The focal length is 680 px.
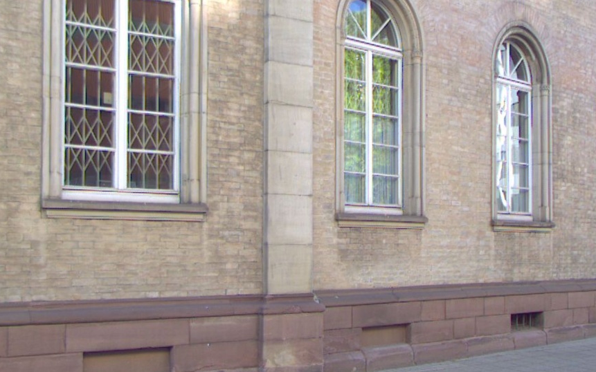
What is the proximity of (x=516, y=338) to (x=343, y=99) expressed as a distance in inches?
165

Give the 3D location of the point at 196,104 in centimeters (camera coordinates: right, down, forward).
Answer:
(-99, -76, 666)

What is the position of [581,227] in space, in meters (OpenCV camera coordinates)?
(4.70, 0.67, 11.51)

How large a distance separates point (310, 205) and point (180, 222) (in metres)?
1.73

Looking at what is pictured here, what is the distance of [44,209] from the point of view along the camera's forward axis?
584 centimetres

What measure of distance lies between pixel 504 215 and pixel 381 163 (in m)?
2.25

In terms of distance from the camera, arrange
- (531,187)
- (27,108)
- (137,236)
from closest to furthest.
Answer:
(27,108)
(137,236)
(531,187)

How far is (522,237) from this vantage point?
33.9 feet

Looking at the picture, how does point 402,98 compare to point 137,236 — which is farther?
point 402,98

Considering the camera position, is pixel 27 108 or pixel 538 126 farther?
pixel 538 126

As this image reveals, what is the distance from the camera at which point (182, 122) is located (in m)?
6.65

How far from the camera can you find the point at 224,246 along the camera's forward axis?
6.73m

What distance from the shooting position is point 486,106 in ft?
32.5

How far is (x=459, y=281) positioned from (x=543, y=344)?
5.31 ft

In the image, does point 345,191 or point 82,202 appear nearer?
point 82,202

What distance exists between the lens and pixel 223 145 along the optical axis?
6.81 meters

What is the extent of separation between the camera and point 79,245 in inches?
236

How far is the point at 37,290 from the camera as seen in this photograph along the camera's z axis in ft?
19.0

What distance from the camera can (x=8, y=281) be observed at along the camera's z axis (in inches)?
223

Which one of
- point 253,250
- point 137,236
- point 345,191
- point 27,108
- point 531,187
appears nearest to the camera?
point 27,108

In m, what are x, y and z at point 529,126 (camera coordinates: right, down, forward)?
(3.59, -0.88, 10.86)

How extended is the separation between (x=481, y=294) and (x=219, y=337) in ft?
14.4

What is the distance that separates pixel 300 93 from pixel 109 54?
1.96m
